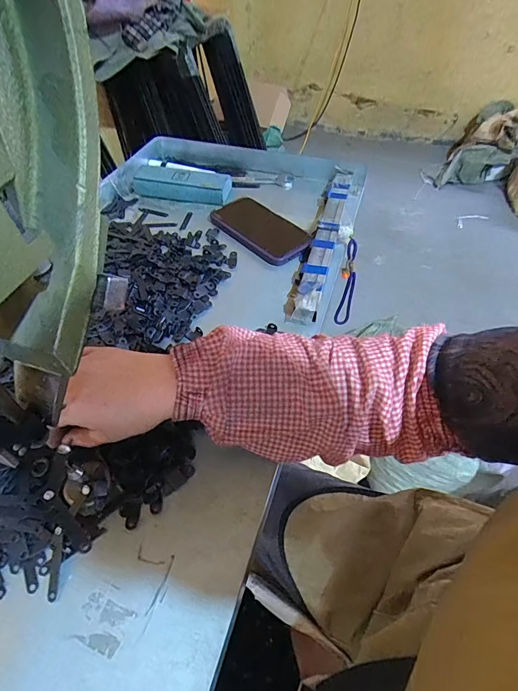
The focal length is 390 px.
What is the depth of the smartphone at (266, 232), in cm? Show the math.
Edge pixels: (220, 207), (299, 255)
True size parallel to the image plane ~ 14.0 cm
Size in pixels = sqrt((299 - 220)**2 + (255 - 207)**2) = 92 px
Depth = focal length * true size / size in pixels = 390 * 14.0 / 92 = 59.3 cm
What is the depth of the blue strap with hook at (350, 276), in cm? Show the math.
Edge pixels: (355, 240), (340, 325)
True size parallel to the image plane ~ 13.6 cm
Size in pixels = sqrt((355 - 340)**2 + (325 - 240)**2) = 86 px
Depth = focal length * true size / size in pixels = 390 * 13.6 / 86 = 61.7 cm
